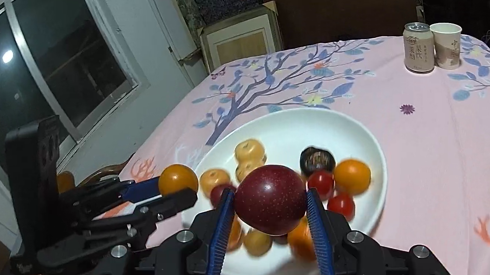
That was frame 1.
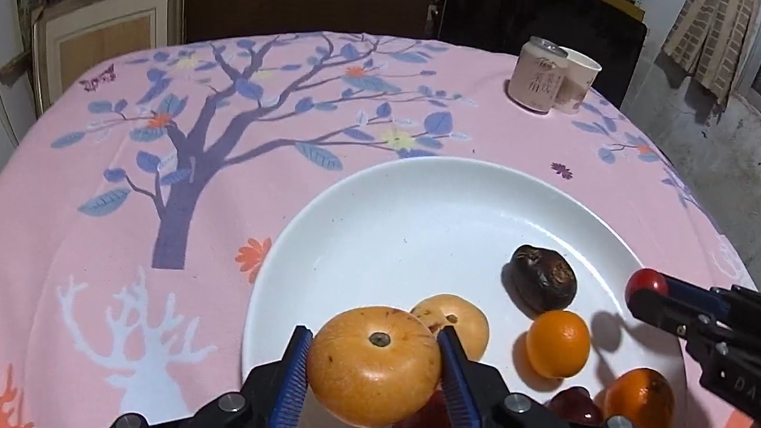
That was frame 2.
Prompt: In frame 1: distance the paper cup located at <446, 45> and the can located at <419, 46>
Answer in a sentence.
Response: The paper cup located at <446, 45> and the can located at <419, 46> sit about 6.3 centimeters from each other.

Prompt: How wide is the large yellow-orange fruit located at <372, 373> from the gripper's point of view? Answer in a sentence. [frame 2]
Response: The large yellow-orange fruit located at <372, 373> is roughly 4.1 centimeters across.

